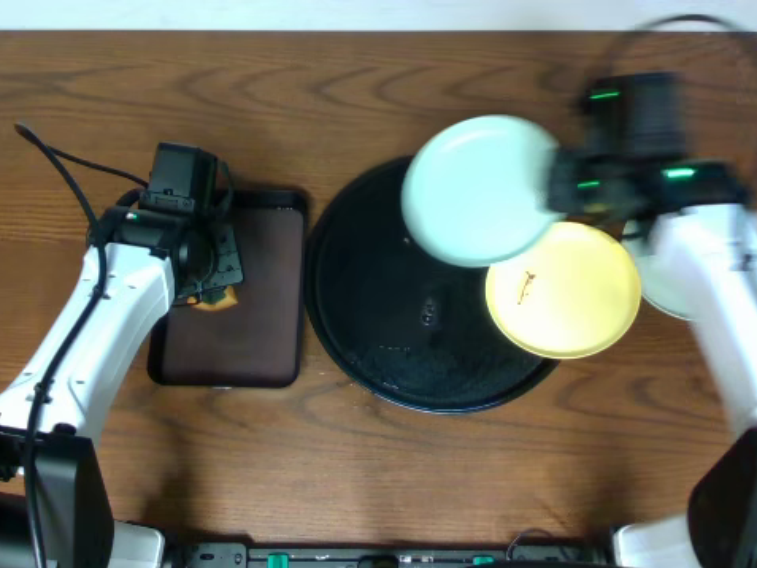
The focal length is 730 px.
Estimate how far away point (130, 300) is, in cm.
52.9
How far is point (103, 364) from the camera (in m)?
0.49
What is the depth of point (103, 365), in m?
0.49
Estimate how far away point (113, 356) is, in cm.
50.3
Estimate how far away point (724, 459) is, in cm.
44.6
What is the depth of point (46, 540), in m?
0.43
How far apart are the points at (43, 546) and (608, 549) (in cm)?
52.4
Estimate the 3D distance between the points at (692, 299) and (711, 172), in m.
0.10
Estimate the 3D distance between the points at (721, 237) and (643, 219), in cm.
7.5
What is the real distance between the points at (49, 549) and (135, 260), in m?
0.22
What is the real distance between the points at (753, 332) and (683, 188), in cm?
12.9
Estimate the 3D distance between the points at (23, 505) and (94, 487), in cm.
5.5
